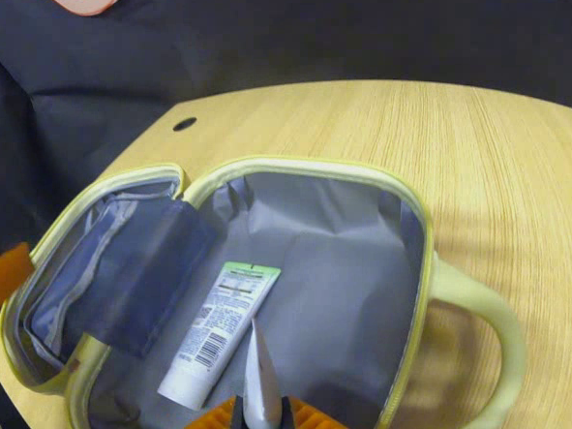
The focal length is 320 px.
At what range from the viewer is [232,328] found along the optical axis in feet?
0.767

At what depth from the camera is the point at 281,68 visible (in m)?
0.538

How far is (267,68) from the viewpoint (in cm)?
54.5

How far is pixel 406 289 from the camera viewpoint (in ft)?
0.751

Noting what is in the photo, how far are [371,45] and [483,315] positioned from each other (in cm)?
47.1

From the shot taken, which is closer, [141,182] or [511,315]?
[511,315]

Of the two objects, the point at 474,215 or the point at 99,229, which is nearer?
the point at 474,215

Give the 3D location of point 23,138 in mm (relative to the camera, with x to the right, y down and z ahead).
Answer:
(-666, -271, 578)

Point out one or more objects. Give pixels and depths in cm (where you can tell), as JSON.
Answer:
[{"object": "slim white tube", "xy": [260, 384]}, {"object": "wooden table", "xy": [554, 229]}, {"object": "suitcase", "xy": [311, 171], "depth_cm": 26.3}]

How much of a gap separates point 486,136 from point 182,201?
38.1 cm

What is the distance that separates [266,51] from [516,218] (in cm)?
49.6

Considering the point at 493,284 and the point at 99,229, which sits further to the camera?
the point at 99,229

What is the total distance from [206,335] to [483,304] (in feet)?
0.685

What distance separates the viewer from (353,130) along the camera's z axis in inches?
16.19

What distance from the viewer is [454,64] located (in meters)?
0.391

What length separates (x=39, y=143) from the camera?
64.9cm

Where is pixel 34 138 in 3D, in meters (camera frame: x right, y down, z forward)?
(-0.667, -0.279, 0.623)

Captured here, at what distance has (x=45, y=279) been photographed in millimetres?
284
